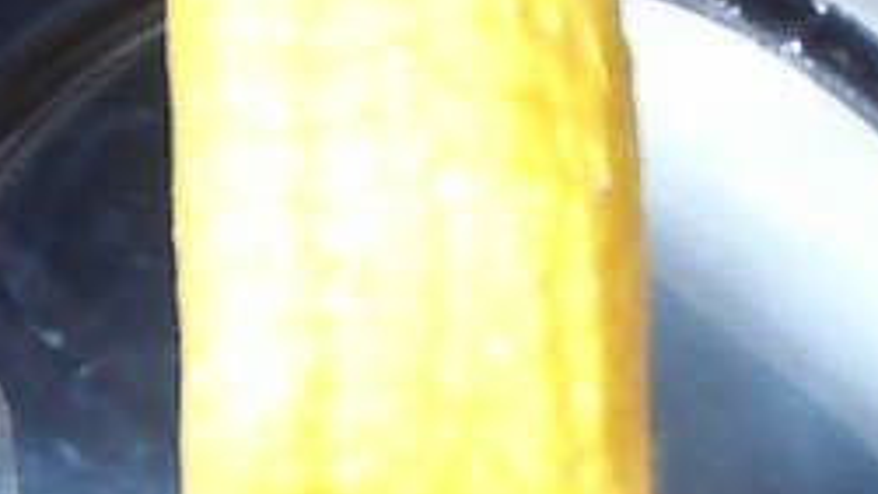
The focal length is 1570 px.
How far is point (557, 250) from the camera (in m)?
0.106
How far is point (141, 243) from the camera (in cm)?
18.0
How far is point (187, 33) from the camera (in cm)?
10.9
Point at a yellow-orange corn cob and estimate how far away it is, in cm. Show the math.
Pixel: (411, 404)
Edges: (179, 438), (648, 435)
Size in pixels = √((648 - 179)² + (438 - 435)²) = 469 px
Physical size ≈ 3.3 cm
Distance = focal length · physical size / size in pixels = 1570 · 3.3 / 469 = 11.0 cm
